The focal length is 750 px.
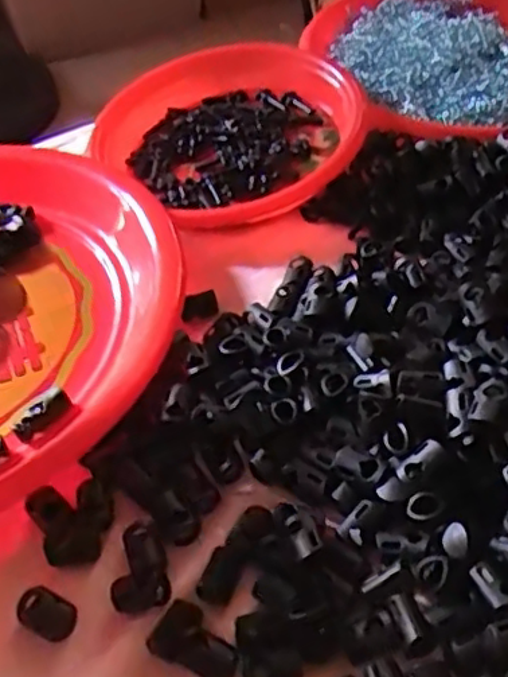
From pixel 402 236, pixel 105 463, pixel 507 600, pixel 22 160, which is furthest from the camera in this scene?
pixel 22 160

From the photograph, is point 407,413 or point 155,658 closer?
point 155,658

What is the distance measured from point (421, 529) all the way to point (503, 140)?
9.19 inches

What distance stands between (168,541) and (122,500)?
2.5 cm

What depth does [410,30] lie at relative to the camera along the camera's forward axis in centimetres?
49.2

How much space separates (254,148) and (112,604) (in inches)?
10.81

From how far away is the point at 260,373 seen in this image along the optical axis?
13.33 inches

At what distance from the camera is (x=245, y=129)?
0.457m

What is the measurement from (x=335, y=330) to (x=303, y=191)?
0.303ft

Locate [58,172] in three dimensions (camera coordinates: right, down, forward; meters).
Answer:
(-0.113, -0.096, 0.440)

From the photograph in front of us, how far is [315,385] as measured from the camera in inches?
12.60

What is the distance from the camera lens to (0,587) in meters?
0.292

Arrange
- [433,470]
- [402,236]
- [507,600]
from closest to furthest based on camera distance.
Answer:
[507,600] → [433,470] → [402,236]

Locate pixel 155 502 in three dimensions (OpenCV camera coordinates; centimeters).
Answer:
(-3.9, 6.5, 30.2)

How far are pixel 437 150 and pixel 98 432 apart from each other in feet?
0.778

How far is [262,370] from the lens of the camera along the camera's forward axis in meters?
0.340

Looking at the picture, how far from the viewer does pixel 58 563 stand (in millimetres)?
295

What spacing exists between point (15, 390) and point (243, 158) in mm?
189

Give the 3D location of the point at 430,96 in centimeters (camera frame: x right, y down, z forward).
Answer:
(10.7, -14.6, 45.0)

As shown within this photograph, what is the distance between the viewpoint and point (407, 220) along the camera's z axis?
1.286ft

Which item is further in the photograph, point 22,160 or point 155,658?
point 22,160

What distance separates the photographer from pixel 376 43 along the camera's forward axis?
1.621 ft

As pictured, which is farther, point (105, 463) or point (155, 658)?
point (105, 463)
